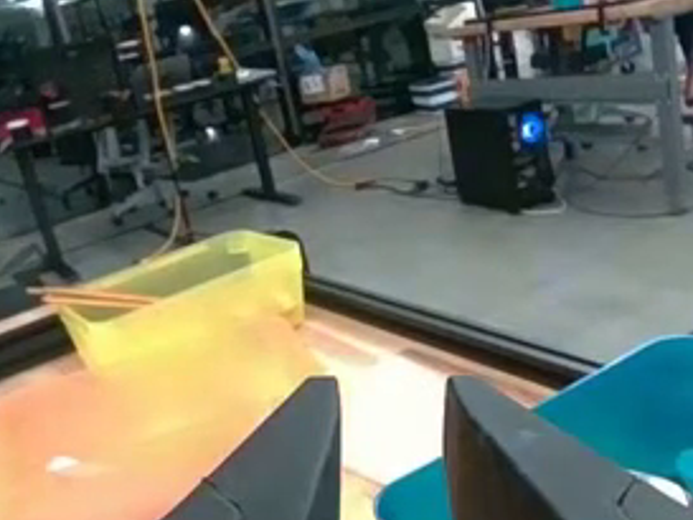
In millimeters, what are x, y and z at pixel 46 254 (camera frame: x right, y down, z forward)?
(-1635, -27, 4468)

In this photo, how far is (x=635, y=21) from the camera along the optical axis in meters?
3.501

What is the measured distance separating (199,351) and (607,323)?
6.959 ft

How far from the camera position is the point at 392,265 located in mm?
3509

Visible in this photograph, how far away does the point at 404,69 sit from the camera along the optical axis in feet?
19.116

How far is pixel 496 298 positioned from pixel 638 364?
2.580 metres

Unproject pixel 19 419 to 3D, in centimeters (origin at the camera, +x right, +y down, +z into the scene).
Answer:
(-19.6, 9.6, 48.7)

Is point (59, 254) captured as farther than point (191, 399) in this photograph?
Yes

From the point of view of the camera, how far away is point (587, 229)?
3.382 meters

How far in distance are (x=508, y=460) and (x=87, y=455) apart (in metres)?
0.469

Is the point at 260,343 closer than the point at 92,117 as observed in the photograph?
Yes

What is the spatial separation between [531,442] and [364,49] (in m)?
5.748

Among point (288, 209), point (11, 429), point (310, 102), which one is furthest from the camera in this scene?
point (310, 102)

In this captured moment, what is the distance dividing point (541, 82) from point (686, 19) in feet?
2.074

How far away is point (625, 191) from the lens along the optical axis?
12.134 ft

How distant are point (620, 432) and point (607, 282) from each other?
8.448 feet

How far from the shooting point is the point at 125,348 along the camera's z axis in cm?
61.1

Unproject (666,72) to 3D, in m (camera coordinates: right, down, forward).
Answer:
(1.253, -0.736, 3.272)

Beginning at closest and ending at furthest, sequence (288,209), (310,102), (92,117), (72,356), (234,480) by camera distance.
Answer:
(234,480)
(72,356)
(92,117)
(288,209)
(310,102)

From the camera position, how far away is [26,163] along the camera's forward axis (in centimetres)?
434.9

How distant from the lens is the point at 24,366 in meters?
0.732

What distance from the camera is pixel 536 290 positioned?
2900 mm

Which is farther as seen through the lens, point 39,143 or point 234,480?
point 39,143
